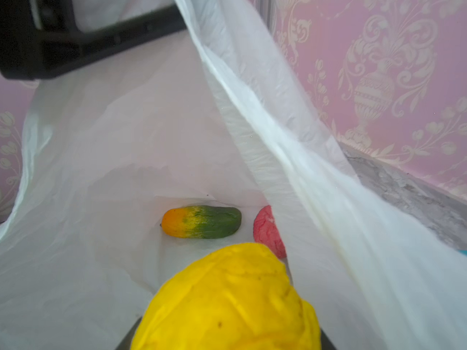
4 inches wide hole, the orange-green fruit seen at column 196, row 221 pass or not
Yes
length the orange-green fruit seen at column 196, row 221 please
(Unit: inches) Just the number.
4.9
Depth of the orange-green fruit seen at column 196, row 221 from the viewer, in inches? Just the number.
14.5
